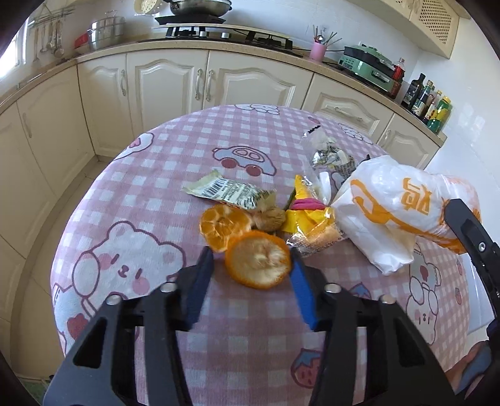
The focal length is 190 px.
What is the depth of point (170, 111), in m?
0.783
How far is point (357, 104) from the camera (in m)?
0.636
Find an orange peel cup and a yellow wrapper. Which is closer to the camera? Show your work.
Orange peel cup: pixel (259, 262), depth ~ 11.4 cm
Yellow wrapper: pixel (308, 215), depth ~ 13.6 cm
Compare the depths: 11.4 < 13.6
Answer: orange peel cup
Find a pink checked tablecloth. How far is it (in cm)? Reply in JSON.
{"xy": [141, 187], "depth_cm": 15.3}
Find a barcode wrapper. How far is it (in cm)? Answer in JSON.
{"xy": [225, 192], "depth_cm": 15.3}
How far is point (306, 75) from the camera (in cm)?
59.8
